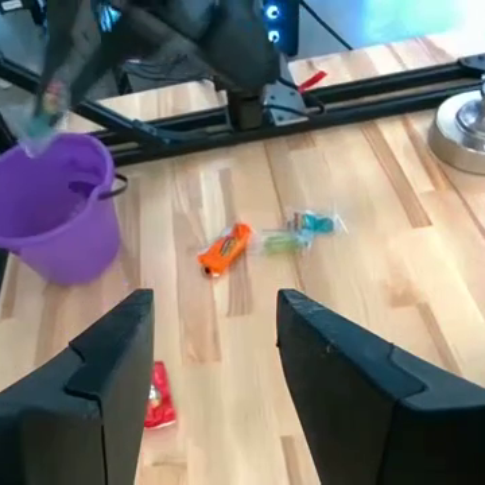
Prompt: Tell me the up/down offset of the candy wrapper at (158, 418) relative to the end effector's line of sight in the wrist image.
(A) down: 251 mm (B) up: 251 mm
Response: A

Prompt: Tell me how far into the scene the candy wrapper at (158, 418) sits, measured from the camera.
(A) 419 mm (B) 819 mm
Response: A

Prompt: How much left-right adjustment before the fingers are lined up with the candy wrapper at (158, 418)?
(A) right: 37 mm (B) left: 37 mm
Response: B

